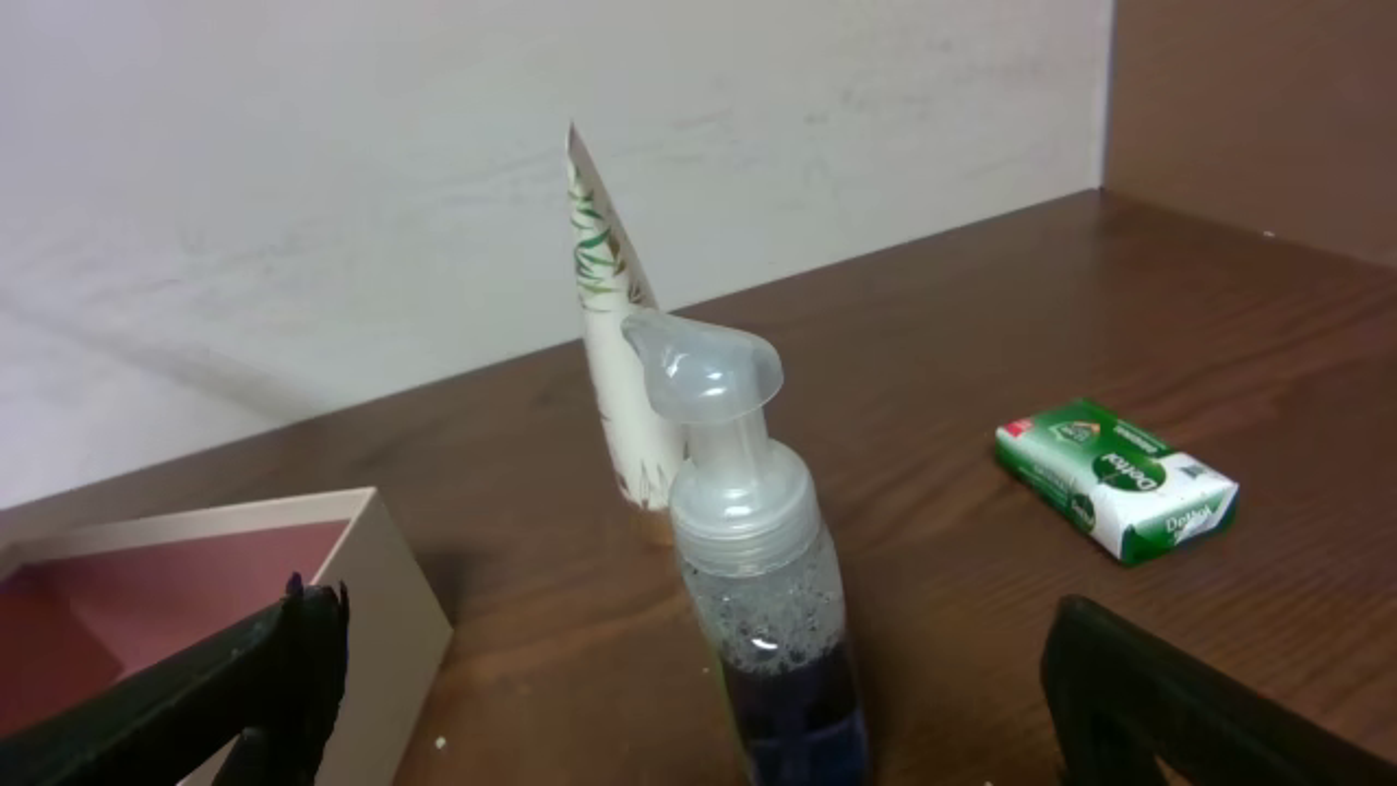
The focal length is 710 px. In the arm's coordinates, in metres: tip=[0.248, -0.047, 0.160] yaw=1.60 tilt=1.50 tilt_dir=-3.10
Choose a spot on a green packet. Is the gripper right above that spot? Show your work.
Green packet: at (1131, 490)
Spot straight below the gripper: below the picture
Error right in the picture ≈ 0.154 m
Error up in the picture ≈ 0.177 m
Picture right, in the arm's axes = (cos(yaw), sin(yaw)) = (cos(1.60), sin(1.60)) = (-0.029, 1.000)
Picture up, in the arm's axes = (-sin(yaw), cos(yaw)) = (-1.000, -0.029)
Move = error right * picture right + error up * picture up = 0.154 * (-0.029, 1.000) + 0.177 * (-1.000, -0.029) = (-0.181, 0.149) m
Goal = tip + move = (0.248, -0.047) + (-0.181, 0.149) = (0.067, 0.102) m
Length of the move = sqrt((-0.181)^2 + 0.149^2) = 0.234 m
Lined up (within 0.02 m)? 0.234 >= 0.02, so no
